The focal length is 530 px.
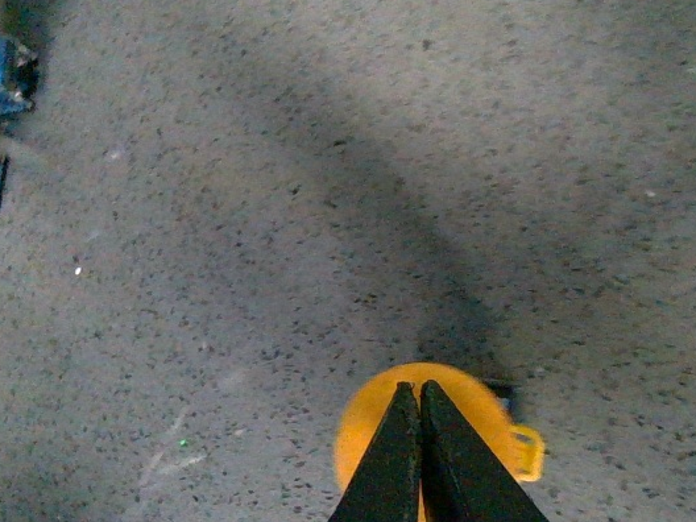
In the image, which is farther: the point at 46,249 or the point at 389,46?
the point at 46,249

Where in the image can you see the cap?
(360,447)

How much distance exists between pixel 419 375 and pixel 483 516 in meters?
0.039

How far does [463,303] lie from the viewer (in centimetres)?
17.2

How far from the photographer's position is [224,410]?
0.200 m

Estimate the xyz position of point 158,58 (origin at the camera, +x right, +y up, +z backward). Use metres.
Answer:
(-0.085, 0.091, -0.244)

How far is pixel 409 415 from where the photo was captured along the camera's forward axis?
8.4 cm

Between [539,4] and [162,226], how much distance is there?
0.555 feet

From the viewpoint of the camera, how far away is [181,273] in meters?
0.219

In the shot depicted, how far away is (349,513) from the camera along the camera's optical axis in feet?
0.213

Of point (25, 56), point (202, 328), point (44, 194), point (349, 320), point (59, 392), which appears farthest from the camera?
point (25, 56)

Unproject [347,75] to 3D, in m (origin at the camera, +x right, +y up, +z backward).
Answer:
(0.000, 0.071, -0.204)

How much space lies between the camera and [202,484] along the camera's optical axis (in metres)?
0.199

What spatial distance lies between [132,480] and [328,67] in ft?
0.594

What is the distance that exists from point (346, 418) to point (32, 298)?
0.660 ft

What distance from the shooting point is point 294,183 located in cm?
20.5

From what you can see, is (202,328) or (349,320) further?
(202,328)

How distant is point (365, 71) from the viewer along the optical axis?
0.660 ft
